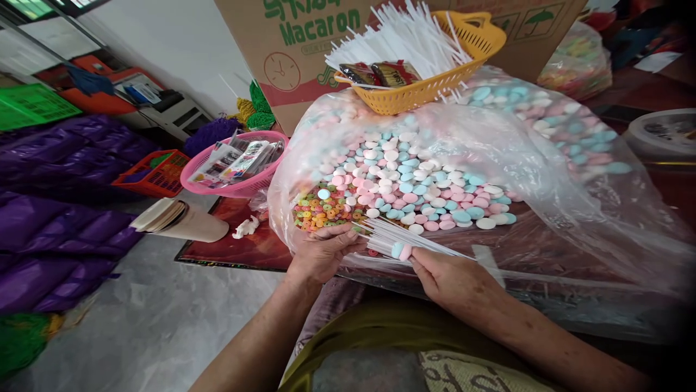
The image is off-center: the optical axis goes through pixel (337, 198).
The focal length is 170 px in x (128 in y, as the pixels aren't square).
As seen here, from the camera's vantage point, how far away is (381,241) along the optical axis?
0.317m

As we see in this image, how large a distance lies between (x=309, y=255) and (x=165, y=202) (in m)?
0.303

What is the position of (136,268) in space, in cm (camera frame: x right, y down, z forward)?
(-168.1, 77.7, 142.4)

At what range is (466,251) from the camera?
11.40 inches

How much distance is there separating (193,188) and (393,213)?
1.485 ft

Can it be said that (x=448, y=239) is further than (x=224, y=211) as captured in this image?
No

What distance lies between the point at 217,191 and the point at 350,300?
0.421 meters

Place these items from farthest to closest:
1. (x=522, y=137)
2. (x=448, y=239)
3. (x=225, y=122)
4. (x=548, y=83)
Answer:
(x=225, y=122), (x=548, y=83), (x=448, y=239), (x=522, y=137)

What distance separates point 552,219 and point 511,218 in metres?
0.084

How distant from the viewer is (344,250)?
0.883ft

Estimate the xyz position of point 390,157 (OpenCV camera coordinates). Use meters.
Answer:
(0.100, -0.100, 0.324)

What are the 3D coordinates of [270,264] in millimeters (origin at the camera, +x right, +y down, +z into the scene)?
(-140, 181, 352)

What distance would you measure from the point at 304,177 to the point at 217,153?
0.848ft

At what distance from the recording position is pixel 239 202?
488 mm

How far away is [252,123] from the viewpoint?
5.184ft

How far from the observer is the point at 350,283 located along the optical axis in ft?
1.171

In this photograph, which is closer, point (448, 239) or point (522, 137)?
point (522, 137)

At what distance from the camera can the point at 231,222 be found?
0.444m

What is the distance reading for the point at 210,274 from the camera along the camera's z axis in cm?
112.3

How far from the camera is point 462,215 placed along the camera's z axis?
0.304 m

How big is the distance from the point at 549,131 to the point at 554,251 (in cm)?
27.3

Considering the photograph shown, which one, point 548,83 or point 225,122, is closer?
point 548,83

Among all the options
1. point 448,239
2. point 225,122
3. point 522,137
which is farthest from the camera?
point 225,122
